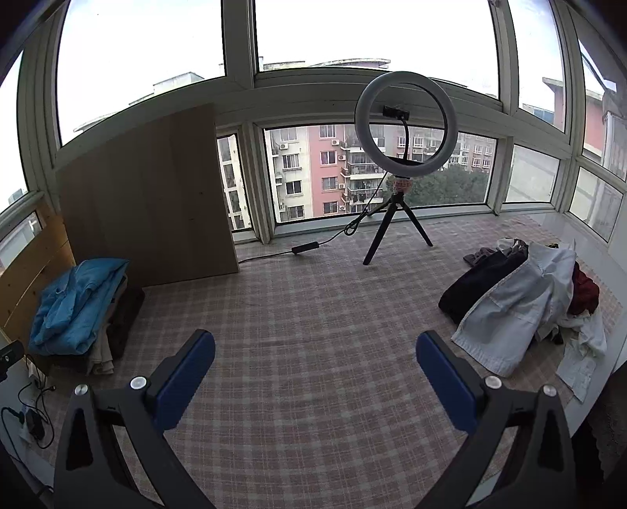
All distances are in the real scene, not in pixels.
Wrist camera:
Any idea how far the point at x=386, y=352 is from the point at x=315, y=331? No need to be exact. Answer in a sentence.
Answer: It's about 13 cm.
Could you estimate how far the point at x=386, y=352 is from the camera? No need to be exact. Tell me briefly.
Answer: 36 cm from the camera.
How much further away from here is the point at x=164, y=291 than the point at x=266, y=431? No need to be exact. Tell me briefly.
Answer: 25 cm farther.
Tell me the depth offset from the point at x=173, y=293 to the point at x=439, y=222. No need to be exact. Tell me briefly.
Answer: Around 21 cm, I think.
How much distance lies between the point at x=266, y=431 and the point at x=173, y=293, point to point? No need to be exact. Answer in a sentence.
Answer: It comes to 40 cm.
What distance separates the point at x=499, y=198 from the camera? No need to be exact. Tell me briefly.
Answer: Around 73 cm.
The point at x=315, y=331 is how far from the camera? No need to be exact. Tell me briefly.
Answer: Looks like 41 cm.
